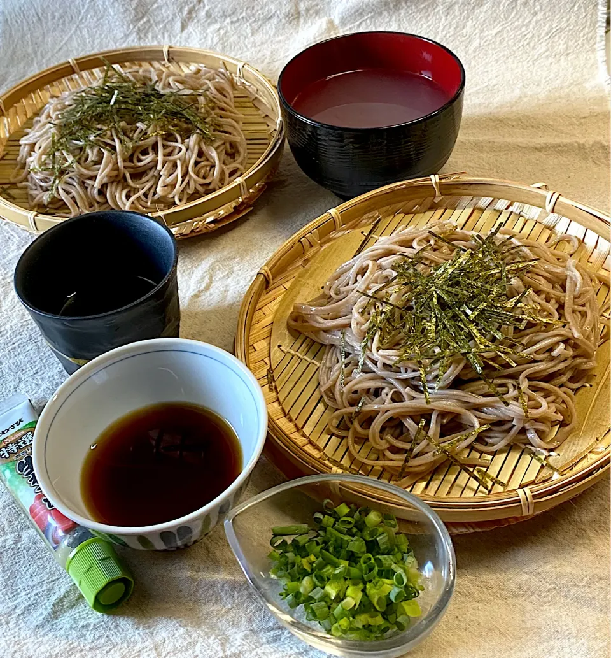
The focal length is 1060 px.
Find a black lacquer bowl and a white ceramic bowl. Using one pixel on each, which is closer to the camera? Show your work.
Black lacquer bowl: at (372, 144), depth: about 64.1 cm
White ceramic bowl: at (132, 393), depth: about 53.3 cm
Compare the depths: 53.3 < 64.1
Answer: white ceramic bowl
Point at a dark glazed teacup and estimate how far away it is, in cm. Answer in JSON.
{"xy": [100, 284], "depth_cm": 59.0}
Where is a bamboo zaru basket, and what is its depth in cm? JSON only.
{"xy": [301, 353], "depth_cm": 59.9}
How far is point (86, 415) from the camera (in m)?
0.518
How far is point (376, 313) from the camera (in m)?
0.565
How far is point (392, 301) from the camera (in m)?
0.569
